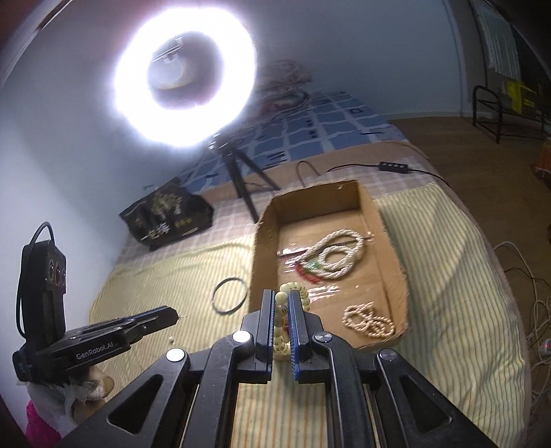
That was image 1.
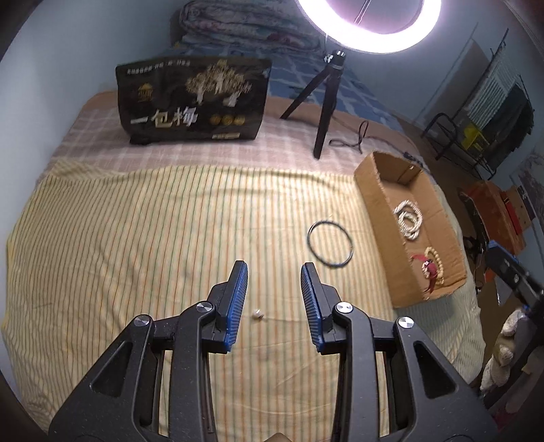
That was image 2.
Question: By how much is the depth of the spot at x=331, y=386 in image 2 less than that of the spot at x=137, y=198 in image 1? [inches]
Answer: 21.8 inches

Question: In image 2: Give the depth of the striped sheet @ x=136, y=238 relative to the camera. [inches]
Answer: 8.4 inches

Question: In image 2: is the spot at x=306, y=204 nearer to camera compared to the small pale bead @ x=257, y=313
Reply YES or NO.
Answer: NO

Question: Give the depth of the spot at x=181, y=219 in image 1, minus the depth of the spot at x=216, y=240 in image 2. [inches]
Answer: 9.1 inches

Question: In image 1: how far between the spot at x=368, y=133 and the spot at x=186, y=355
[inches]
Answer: 29.1 inches

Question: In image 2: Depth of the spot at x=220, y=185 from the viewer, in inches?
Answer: 11.1 inches

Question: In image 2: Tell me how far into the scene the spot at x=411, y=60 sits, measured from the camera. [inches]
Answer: 44.0 inches

